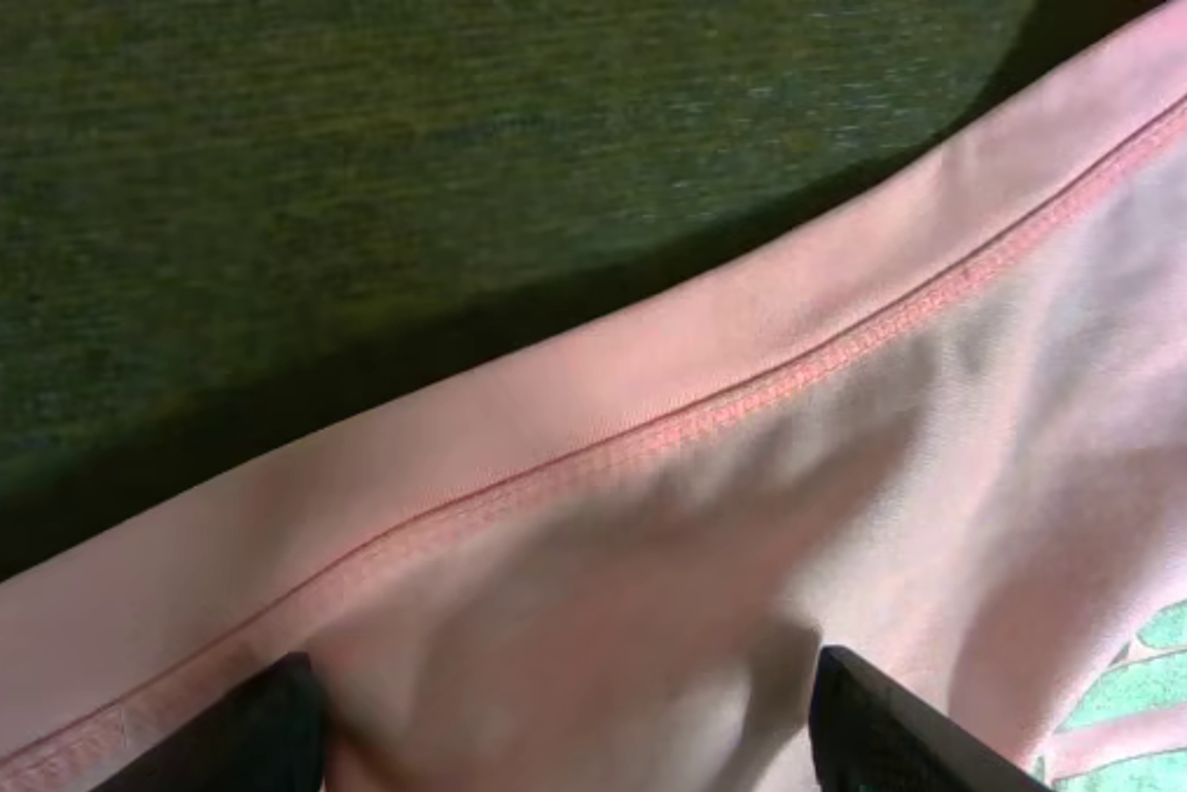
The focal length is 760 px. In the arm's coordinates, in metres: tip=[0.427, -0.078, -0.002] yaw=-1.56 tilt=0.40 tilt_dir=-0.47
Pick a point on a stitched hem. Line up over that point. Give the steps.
Stitched hem: pixel (592, 456)
Going straight down, the gripper lands at: (554, 670)
Error right in the picture ≈ 0.004 m
Error up in the picture ≈ 0.028 m
Picture right, in the arm's axes = (cos(yaw), sin(yaw)) = (cos(-1.56), sin(-1.56)) = (0.011, -1.000)
Picture up, in the arm's axes = (-sin(yaw), cos(yaw)) = (1.000, 0.011)
Move = error right × picture right + error up × picture up = 0.004 × (0.011, -1.000) + 0.028 × (1.000, 0.011) = (0.028, -0.004) m
Goal = tip + move = (0.427, -0.078) + (0.028, -0.004) = (0.455, -0.082) m
Distance to move = √(0.028² + (-0.004)²) = 0.028 m
Lined up already (within 0.02 m)? 0.028 ≥ 0.02, so no
